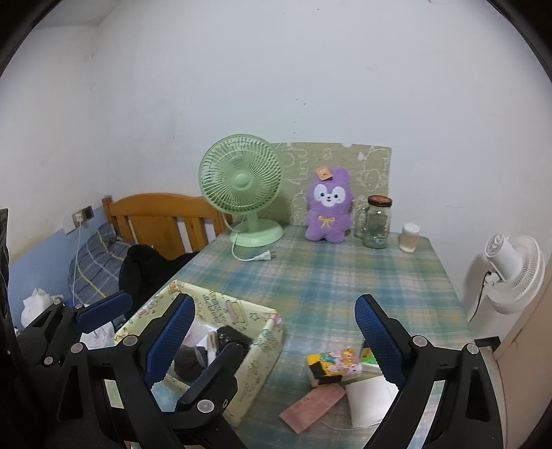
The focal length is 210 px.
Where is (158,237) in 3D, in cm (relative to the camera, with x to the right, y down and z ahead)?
(-59.9, 0.0, 98.2)

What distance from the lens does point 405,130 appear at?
485 mm

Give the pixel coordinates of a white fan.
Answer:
[514,273]

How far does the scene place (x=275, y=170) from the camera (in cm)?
51.3

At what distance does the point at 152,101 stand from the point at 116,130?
1.087 feet

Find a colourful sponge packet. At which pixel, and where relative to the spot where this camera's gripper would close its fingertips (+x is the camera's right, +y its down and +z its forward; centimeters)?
(335, 363), offset (8.5, 14.1, 12.6)

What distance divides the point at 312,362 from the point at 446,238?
66.1 centimetres

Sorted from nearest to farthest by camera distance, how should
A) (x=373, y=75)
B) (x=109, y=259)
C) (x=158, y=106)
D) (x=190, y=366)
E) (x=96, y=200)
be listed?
(x=190, y=366) < (x=373, y=75) < (x=158, y=106) < (x=109, y=259) < (x=96, y=200)

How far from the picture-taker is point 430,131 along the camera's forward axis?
454 millimetres

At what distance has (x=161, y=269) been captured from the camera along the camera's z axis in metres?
0.86

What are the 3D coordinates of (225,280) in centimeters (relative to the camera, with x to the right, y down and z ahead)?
(-11.5, 10.3, 48.9)

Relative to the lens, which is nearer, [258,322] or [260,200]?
[258,322]

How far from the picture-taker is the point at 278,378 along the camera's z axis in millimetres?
267

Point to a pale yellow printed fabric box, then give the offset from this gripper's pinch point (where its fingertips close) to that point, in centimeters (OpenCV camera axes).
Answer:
[257,366], offset (-2.1, 11.6, 9.0)

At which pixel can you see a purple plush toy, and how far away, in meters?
[328,207], 0.578 meters

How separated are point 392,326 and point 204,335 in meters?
0.34

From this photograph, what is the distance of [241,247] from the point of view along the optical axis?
62.3 centimetres

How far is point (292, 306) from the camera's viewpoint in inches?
15.84

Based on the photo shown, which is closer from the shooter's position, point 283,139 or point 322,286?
point 322,286

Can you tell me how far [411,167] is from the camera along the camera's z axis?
529mm

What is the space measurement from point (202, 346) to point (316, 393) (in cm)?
18.2
